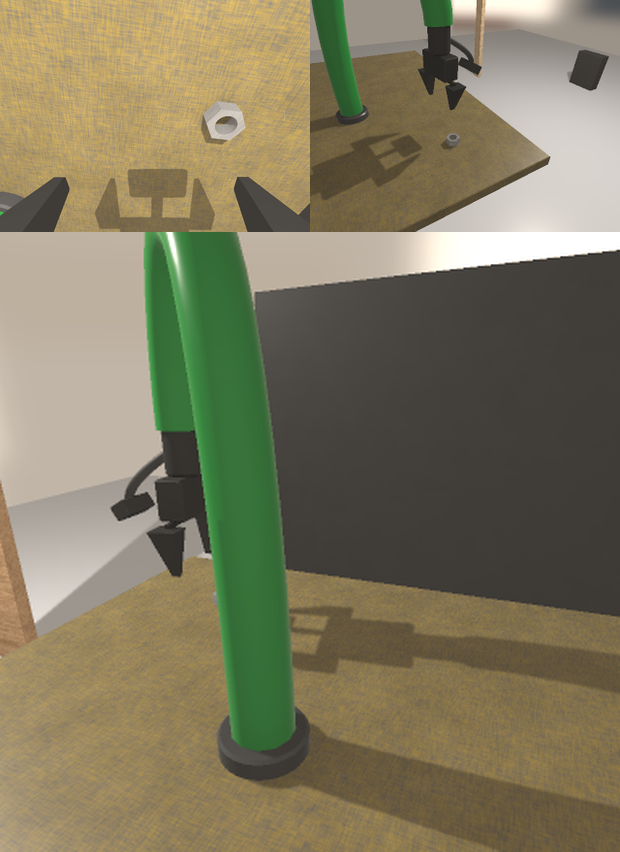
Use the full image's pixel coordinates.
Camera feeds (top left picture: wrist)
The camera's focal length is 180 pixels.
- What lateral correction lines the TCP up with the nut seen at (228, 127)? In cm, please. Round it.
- Right 7 cm
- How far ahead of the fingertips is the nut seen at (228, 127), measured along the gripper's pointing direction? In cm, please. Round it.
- About 8 cm
